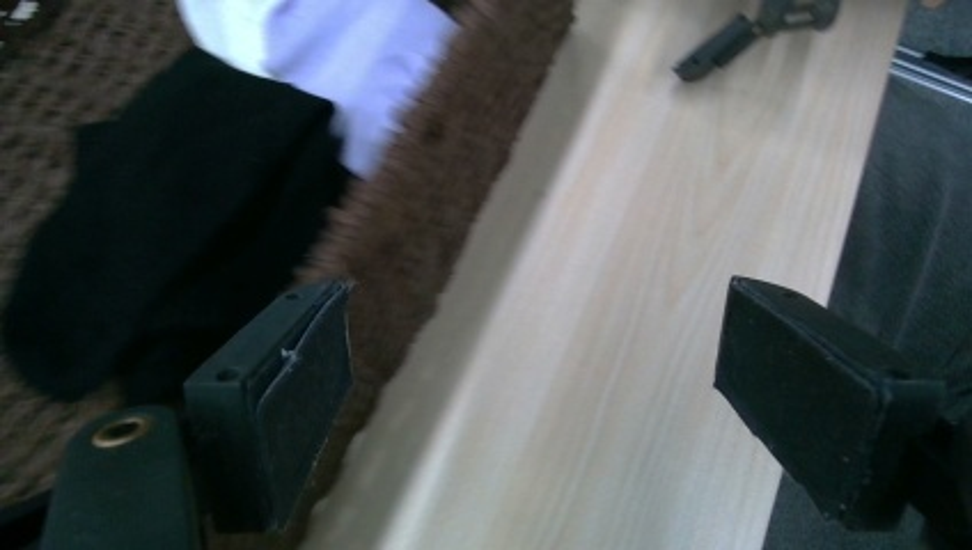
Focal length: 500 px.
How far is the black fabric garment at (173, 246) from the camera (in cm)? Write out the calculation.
Actual size ~ 14.0 cm
Edge pixels: (119, 374), (247, 75)
Size in pixels = sqrt((247 - 119)**2 + (374 - 75)**2) = 325 px
Depth = focal length * actual size / size in pixels = 500 * 14.0 / 325 = 21.5 cm
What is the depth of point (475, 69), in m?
0.15
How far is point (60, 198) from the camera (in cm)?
21.3
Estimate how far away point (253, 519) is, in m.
0.07
